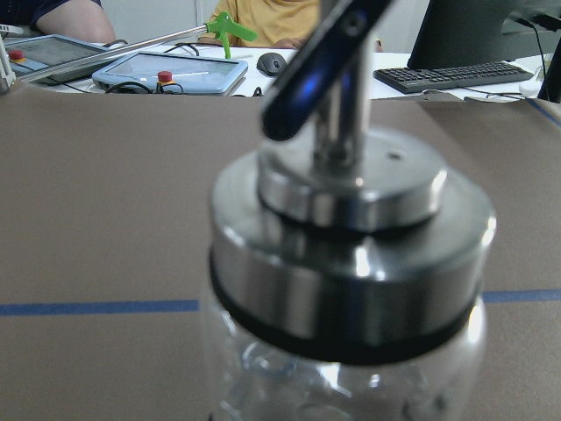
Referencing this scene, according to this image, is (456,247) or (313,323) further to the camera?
(456,247)

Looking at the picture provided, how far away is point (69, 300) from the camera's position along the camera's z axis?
275mm

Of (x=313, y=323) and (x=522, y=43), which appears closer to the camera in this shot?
(x=313, y=323)

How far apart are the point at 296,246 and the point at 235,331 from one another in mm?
72

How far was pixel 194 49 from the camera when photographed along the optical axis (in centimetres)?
113.2

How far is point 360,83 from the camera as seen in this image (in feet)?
0.697

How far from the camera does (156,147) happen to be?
1.506 ft

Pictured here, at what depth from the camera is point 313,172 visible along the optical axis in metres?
0.227

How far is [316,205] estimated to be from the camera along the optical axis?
0.707 ft

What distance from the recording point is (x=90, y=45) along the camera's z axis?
103.3 cm

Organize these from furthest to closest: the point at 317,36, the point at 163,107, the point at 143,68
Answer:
the point at 143,68
the point at 163,107
the point at 317,36

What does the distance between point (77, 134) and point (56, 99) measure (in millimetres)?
125

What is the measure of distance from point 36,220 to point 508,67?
1.208 meters

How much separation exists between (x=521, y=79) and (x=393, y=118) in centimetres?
73.9

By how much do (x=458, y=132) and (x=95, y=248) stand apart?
466 mm

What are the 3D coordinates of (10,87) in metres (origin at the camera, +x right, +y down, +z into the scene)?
(-0.366, -0.165, 0.545)

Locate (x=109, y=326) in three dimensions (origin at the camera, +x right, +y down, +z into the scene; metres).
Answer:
(-0.110, 0.075, 0.259)

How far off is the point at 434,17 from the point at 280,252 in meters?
0.550

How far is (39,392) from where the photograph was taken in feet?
0.726

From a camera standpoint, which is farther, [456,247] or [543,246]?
[543,246]

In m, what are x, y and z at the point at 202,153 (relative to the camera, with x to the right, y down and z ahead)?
(-0.088, -0.063, 0.456)

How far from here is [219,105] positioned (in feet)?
1.877

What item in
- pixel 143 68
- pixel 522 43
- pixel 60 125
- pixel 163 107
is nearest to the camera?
pixel 60 125
